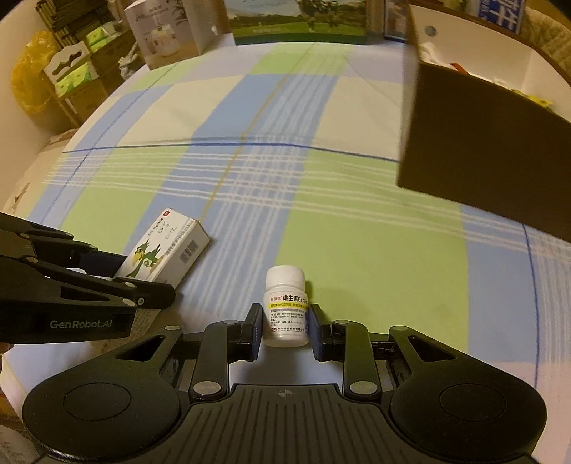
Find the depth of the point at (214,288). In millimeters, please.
191 millimeters
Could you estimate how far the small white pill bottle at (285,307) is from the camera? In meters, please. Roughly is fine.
0.14 meters
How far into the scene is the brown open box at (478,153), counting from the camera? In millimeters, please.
147 millimeters
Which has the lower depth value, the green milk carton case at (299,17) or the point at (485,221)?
The point at (485,221)
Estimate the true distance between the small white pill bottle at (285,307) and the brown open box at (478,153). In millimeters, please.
171 millimeters
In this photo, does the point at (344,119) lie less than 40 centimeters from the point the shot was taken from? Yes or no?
Yes
